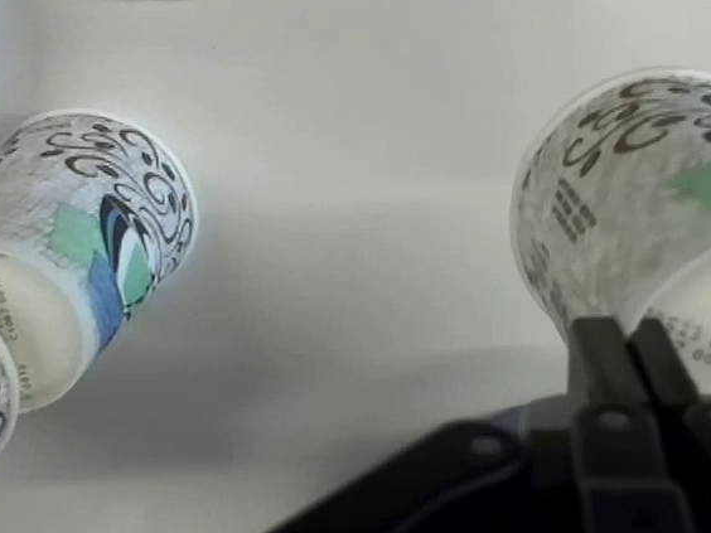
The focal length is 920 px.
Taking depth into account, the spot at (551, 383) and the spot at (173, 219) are 0.194 m apart.
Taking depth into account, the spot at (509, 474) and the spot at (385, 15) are 0.286 m apart.
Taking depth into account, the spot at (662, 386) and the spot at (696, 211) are 0.047 m apart.
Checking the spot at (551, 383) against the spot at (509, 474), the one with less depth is the spot at (509, 474).
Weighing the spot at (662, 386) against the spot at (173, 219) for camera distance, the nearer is the spot at (662, 386).
